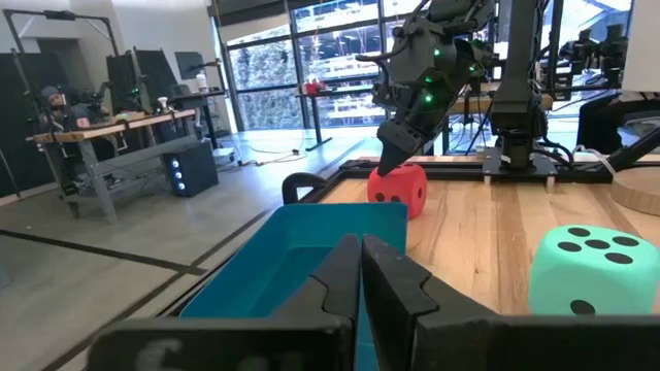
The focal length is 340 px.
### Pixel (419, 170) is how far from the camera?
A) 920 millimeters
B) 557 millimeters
B) 557 millimeters

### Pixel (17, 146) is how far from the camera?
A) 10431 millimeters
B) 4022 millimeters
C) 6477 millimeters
B) 4022 millimeters

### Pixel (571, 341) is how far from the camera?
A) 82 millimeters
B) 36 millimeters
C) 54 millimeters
B) 36 millimeters

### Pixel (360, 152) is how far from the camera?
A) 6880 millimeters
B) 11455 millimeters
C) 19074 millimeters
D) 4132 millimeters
D) 4132 millimeters

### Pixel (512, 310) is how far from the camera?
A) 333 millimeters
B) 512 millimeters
A) 333 millimeters

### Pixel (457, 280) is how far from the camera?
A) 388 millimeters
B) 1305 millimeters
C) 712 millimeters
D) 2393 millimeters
A) 388 millimeters

